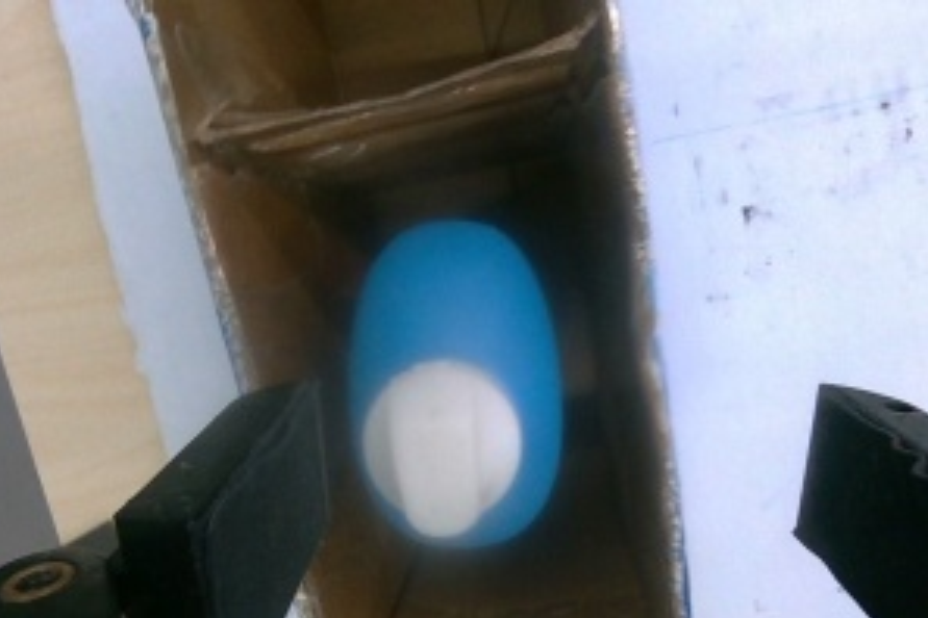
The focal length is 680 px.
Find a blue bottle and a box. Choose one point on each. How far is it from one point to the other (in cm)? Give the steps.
Blue bottle: pixel (454, 382), depth ≈ 13.7 cm
Box: pixel (367, 148), depth ≈ 21.3 cm
Gap in the image plane ≈ 8.0 cm
Depth gap = 21.3 − 13.7 = 7.6 cm
Total distance = √(gap in the image plane² + depth gap²) = √(8.0² + 7.6²) = 11.0 cm
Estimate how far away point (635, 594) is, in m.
0.214
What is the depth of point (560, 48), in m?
0.152
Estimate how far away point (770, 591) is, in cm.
34.4
